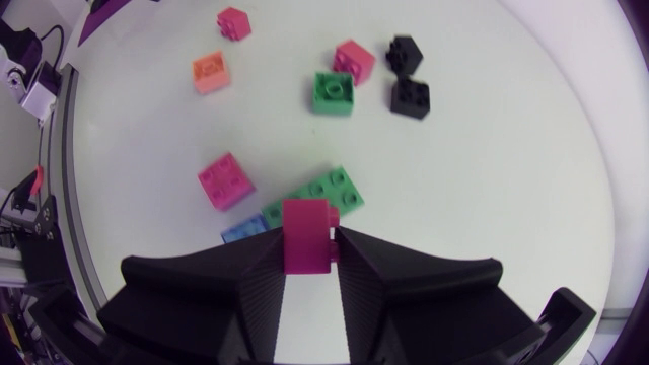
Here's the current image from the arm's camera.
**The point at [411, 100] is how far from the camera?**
Approx. 17.7 centimetres

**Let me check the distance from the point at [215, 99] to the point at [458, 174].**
Approx. 23.3 centimetres

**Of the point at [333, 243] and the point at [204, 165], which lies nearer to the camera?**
The point at [333, 243]

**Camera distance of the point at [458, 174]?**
Approx. 18.0 centimetres

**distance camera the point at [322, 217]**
Approx. 10.4 centimetres

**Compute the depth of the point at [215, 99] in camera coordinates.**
Approx. 19.4 centimetres

